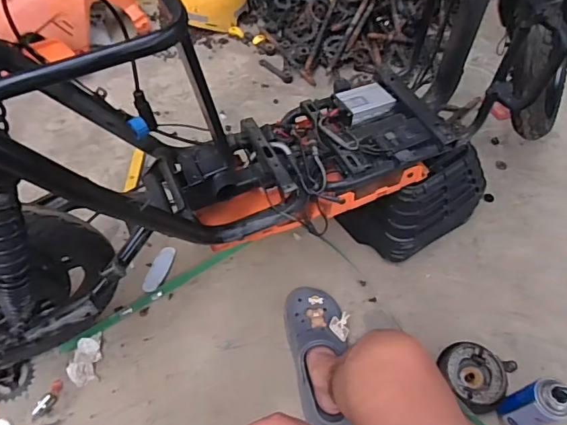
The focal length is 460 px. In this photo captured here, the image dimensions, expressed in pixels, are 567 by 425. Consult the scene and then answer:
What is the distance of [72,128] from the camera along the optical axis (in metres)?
1.23

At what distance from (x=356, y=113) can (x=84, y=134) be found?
74.4cm

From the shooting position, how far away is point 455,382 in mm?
825

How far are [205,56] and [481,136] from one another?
82.3 cm

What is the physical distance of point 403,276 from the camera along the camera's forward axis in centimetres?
99.3

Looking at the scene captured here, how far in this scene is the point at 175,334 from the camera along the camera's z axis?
0.92 m

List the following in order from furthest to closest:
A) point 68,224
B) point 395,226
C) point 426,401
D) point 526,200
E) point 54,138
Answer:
point 54,138 → point 526,200 → point 395,226 → point 68,224 → point 426,401

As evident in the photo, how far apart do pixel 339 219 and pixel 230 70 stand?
639 mm

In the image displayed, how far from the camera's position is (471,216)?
1086 millimetres

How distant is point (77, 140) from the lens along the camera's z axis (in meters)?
1.24

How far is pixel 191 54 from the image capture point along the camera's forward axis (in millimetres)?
557

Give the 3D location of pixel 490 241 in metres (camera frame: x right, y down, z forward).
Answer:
(0.478, 0.068, 1.057)

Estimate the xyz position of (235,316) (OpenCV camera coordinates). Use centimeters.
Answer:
(-9.7, 21.2, 94.0)

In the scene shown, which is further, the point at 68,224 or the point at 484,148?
the point at 484,148

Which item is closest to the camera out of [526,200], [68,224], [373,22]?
[68,224]

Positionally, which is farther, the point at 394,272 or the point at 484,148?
the point at 484,148

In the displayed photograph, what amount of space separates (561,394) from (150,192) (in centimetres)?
71.9

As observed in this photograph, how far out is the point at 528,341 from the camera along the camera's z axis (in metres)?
0.93

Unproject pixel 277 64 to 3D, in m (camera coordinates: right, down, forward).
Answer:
(-0.017, -0.432, 1.368)

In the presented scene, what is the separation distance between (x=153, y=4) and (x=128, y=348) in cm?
114.4

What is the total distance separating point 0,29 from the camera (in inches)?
49.25

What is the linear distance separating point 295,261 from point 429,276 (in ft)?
0.96
